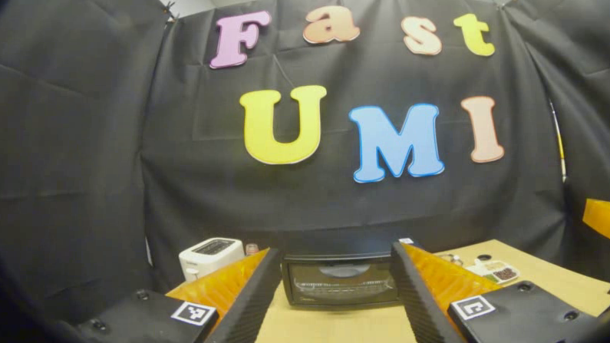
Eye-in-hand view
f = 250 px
> From where the camera sits, does point (490, 110) lie nearer than the black electric oven at (338, 279)?
no
> From where the camera sits, does point (411, 277) lie nearer than point (267, 53)?
yes
> From where the camera sits, does point (171, 166) lie nearer than point (120, 140)?
no
> Find the depth of point (278, 112). Use a full sentence.
In this image, the depth of point (278, 112) is roughly 97.0 cm.
> Point (288, 82) — depth? Use a full sentence.
Point (288, 82) is at a depth of 96.9 cm.
